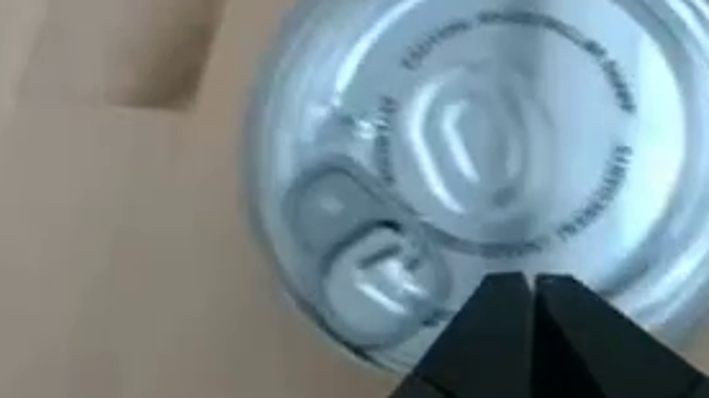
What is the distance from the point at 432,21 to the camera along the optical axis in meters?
0.136

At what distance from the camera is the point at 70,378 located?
0.575 ft

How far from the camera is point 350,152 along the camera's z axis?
13.3cm

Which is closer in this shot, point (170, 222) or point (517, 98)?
point (517, 98)

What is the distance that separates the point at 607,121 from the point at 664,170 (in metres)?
0.011

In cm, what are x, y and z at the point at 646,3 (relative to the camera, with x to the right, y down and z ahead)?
(4.6, -3.1, 12.6)

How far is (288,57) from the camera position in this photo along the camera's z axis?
0.463 ft

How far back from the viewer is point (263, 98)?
0.462ft

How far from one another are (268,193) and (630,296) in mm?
58

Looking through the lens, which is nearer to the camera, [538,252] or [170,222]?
[538,252]

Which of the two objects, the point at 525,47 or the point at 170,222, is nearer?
the point at 525,47

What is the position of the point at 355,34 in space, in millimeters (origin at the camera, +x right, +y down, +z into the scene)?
(1, -28, 139)

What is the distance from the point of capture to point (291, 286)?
0.130 meters

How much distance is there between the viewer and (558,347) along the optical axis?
0.272ft

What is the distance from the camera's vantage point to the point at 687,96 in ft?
0.392

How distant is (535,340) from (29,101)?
151 millimetres

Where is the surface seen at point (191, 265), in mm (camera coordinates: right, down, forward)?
(-33, 13, 175)

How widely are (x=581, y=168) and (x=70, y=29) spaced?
5.28 inches

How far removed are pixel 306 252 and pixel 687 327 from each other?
5.7 centimetres

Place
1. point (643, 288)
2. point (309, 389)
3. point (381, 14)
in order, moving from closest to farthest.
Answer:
point (643, 288) → point (381, 14) → point (309, 389)

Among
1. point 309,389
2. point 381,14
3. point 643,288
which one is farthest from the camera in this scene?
point 309,389

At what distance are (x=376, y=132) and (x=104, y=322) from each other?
0.078 metres

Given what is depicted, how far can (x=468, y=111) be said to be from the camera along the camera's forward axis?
0.130 m
